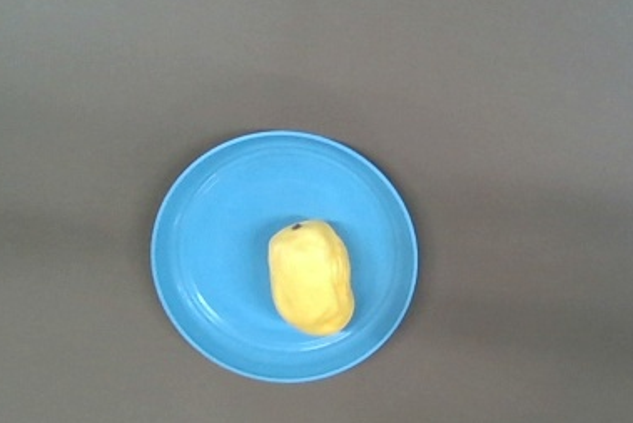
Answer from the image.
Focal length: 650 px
estimated width of the light-blue plate: 198 millimeters.
